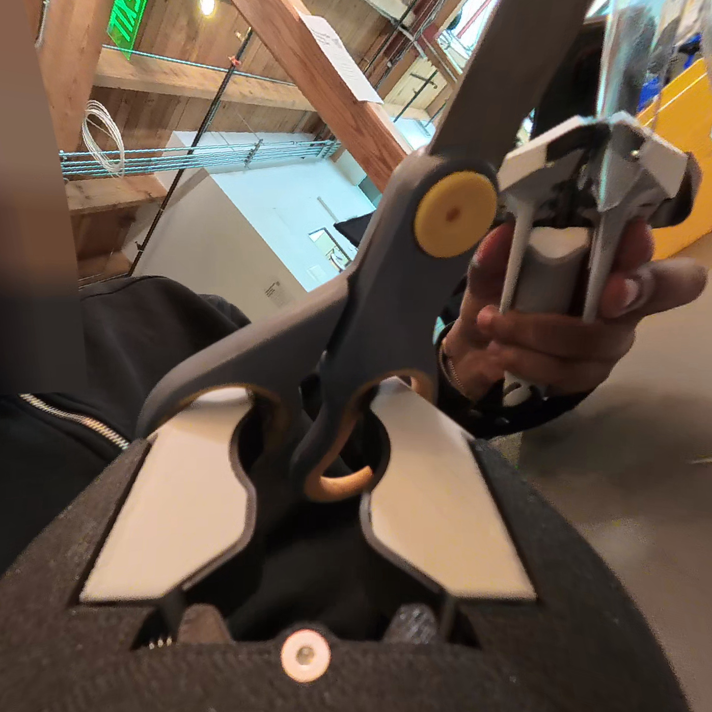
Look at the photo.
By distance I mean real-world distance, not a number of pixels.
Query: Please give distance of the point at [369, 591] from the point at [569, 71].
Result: 269 millimetres.
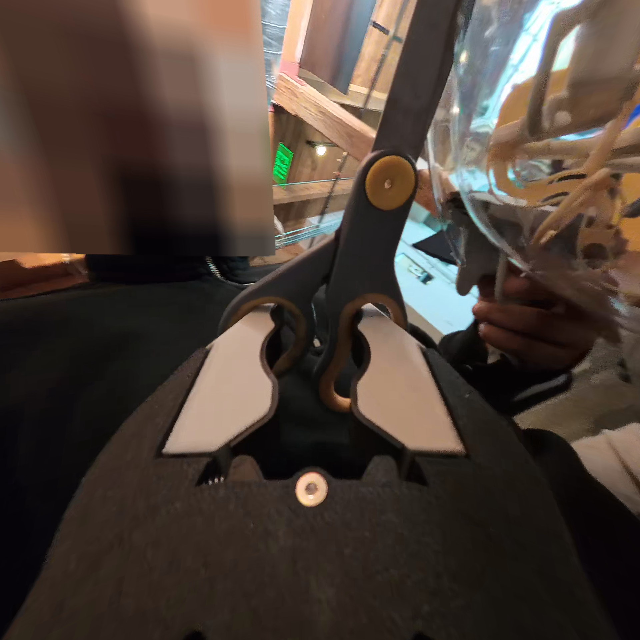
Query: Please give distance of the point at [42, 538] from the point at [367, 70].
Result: 4693 millimetres.
